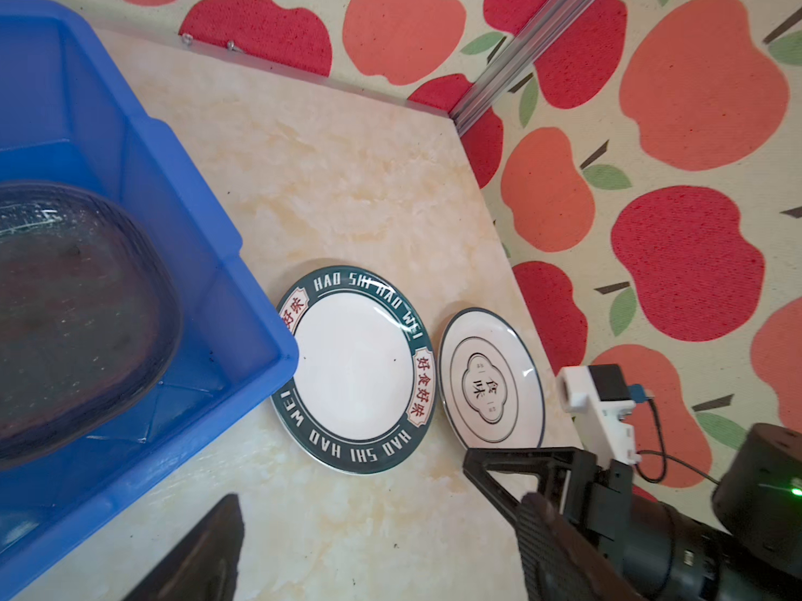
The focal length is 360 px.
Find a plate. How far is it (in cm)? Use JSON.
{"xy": [355, 400], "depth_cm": 33.8}
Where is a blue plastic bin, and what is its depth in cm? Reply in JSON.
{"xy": [3, 97], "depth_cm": 21.9}
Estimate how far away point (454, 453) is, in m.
0.385
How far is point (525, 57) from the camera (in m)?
0.568
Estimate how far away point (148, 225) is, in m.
0.250
